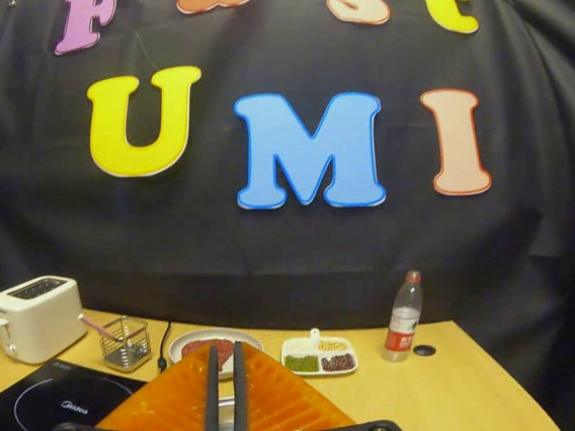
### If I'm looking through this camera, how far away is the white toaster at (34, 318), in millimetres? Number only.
454

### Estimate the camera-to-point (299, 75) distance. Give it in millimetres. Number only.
725

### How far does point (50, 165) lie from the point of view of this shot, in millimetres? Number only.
747

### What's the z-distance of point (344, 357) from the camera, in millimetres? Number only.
629

